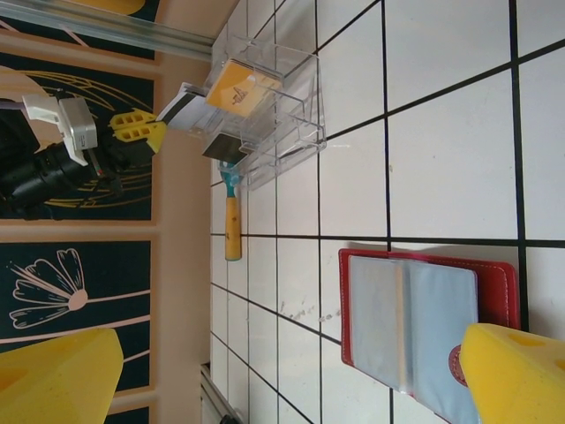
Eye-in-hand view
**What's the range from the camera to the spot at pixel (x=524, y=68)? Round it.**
~0.19m

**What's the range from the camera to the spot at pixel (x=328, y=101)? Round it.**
~0.35m

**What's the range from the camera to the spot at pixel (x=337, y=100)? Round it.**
~0.34m

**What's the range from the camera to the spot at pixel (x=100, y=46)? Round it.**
~0.71m

